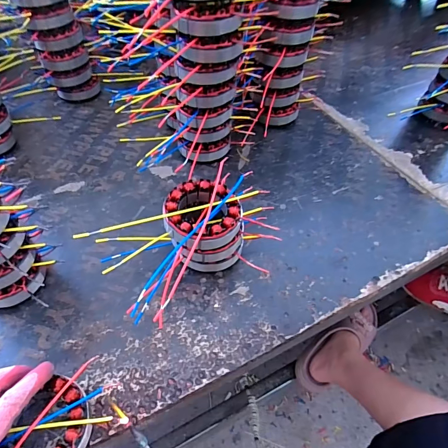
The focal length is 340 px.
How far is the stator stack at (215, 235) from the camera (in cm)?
41.8
